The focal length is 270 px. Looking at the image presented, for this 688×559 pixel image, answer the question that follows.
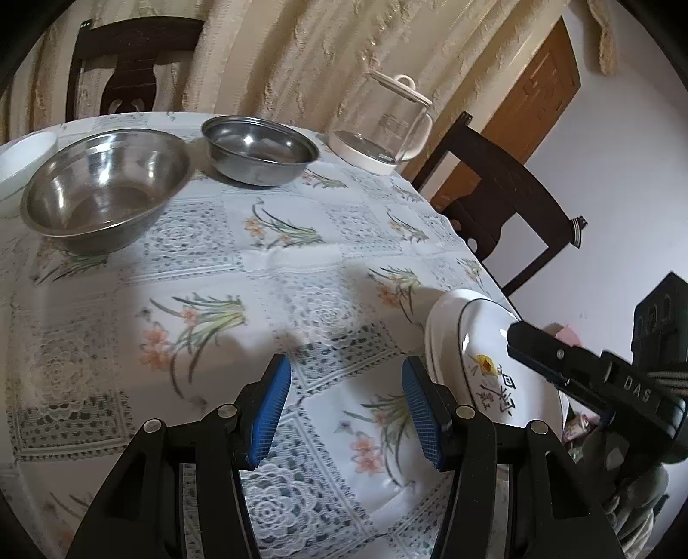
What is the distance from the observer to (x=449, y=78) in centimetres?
65.9

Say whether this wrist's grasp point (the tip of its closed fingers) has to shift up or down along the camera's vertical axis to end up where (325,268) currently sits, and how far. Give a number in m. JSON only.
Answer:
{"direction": "up", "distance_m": 0.055}

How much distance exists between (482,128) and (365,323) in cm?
109.8

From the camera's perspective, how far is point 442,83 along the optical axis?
0.682m

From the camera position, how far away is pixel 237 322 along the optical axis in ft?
0.535

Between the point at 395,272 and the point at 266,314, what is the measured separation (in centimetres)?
15.6

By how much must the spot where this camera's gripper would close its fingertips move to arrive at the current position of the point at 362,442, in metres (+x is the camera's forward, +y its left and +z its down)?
(0.017, -0.012, 0.061)

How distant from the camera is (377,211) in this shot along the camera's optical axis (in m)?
0.359

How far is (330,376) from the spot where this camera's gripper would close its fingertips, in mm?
45

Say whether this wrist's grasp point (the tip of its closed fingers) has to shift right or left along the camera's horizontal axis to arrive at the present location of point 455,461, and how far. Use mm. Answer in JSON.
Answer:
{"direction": "right", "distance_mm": 32}

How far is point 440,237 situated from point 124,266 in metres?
0.418

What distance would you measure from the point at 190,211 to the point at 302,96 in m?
0.664

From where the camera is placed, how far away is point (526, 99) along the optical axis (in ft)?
3.302

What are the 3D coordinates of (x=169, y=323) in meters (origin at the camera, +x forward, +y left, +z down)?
(0.138, 0.109, 0.020)

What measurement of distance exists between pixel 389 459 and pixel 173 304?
0.174 metres

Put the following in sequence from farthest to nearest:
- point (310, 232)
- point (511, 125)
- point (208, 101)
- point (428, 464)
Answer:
point (511, 125), point (208, 101), point (310, 232), point (428, 464)

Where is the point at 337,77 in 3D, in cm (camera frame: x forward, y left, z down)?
(57.5, 2.0, -61.0)

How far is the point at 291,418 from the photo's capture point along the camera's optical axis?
140 mm

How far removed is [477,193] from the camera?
53.6 cm

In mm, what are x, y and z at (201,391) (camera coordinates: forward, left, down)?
(124, 80, 56)

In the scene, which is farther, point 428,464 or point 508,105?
point 508,105

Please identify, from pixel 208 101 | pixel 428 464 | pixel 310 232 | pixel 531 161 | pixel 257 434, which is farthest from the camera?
pixel 531 161

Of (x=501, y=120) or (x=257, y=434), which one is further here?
(x=501, y=120)

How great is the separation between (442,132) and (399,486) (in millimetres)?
1098

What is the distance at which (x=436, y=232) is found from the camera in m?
0.417

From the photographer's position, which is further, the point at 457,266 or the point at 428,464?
the point at 457,266

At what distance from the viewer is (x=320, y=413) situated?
0.490ft
